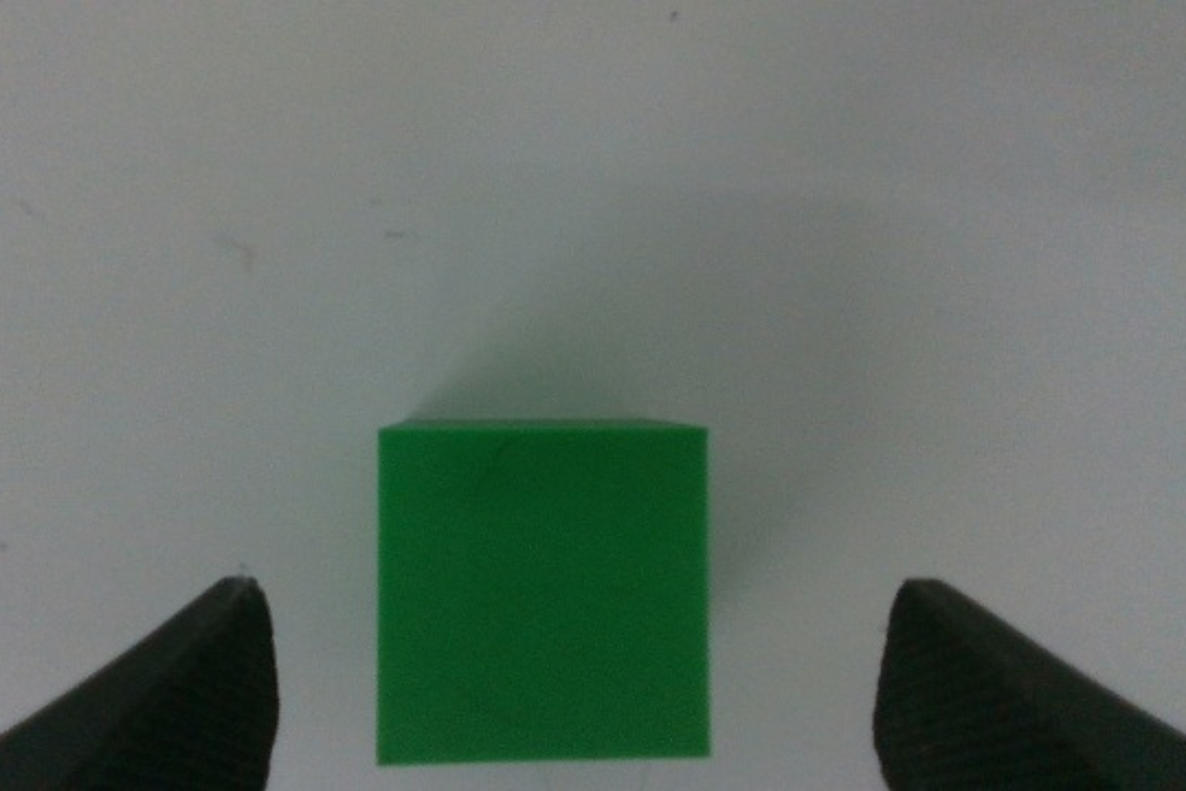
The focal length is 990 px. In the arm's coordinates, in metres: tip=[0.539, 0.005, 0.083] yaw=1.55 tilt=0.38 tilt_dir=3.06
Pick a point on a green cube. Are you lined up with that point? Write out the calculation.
Green cube: at (545, 592)
Spot straight below the gripper: (564, 613)
Offset right in the picture: about -0.002 m
Offset up in the picture: about 0.003 m
Picture right, in the arm's axes = (cos(yaw), sin(yaw)) = (cos(1.55), sin(1.55)) = (0.021, 1.000)
Picture up, in the arm's axes = (-sin(yaw), cos(yaw)) = (-1.000, 0.021)
Move = offset right * picture right + offset up * picture up = -0.002 * (0.021, 1.000) + 0.003 * (-1.000, 0.021) = (-0.003, -0.002) m
Goal = tip + move = (0.539, 0.005) + (-0.003, -0.002) = (0.536, 0.003) m
Distance to move = sqrt((-0.003)^2 + (-0.002)^2) = 0.004 m
Lined up (within 0.02 m)? 0.004 < 0.02, so yes
